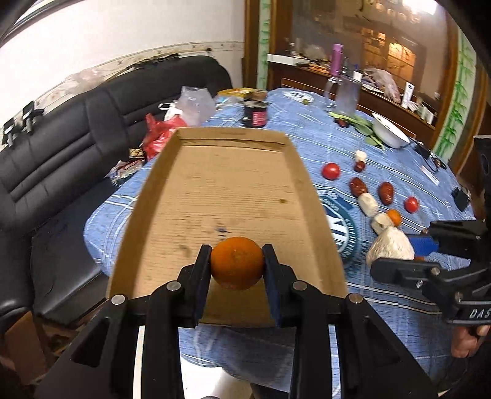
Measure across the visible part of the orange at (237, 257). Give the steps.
Real size ≈ 3.1 cm
Edges: (237, 236), (237, 289)
Size in pixels = 289 − 236 = 53 px
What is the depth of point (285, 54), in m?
1.04
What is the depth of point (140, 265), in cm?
17.3
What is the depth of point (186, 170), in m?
0.28
